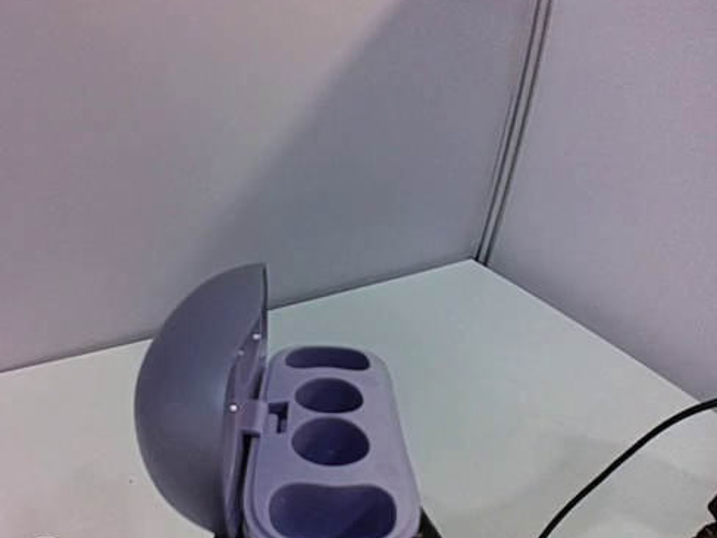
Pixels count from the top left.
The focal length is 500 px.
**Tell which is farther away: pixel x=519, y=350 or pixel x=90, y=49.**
pixel x=519, y=350

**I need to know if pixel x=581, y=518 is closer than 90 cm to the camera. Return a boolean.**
true

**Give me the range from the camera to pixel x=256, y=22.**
50.4 cm

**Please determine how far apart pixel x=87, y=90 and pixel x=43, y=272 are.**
20.3 cm

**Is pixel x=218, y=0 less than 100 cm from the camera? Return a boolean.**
true

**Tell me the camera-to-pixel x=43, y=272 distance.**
46.9 cm

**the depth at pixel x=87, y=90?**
41.9 cm

